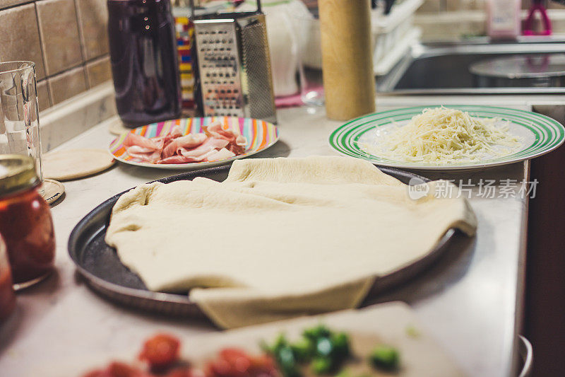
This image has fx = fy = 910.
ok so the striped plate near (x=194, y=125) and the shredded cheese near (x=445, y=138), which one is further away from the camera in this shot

the striped plate

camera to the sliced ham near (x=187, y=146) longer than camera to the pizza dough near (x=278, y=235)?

yes

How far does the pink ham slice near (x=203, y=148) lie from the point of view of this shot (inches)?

41.7 in

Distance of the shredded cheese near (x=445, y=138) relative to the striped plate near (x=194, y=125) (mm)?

336 mm

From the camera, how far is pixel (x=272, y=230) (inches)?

32.9 in

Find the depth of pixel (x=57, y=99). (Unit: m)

1.207 m

